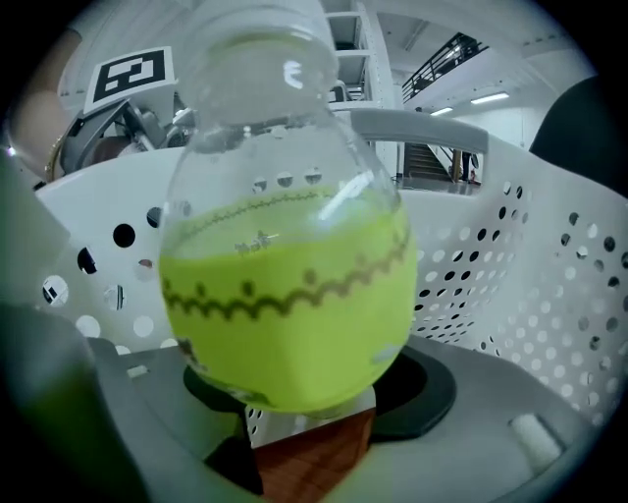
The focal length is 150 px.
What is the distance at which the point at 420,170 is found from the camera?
111.00 inches

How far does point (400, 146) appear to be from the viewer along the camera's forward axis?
95.72 inches

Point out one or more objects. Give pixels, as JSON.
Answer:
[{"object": "bottle", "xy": [285, 285]}]

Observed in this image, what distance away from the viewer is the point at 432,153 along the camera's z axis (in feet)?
9.56
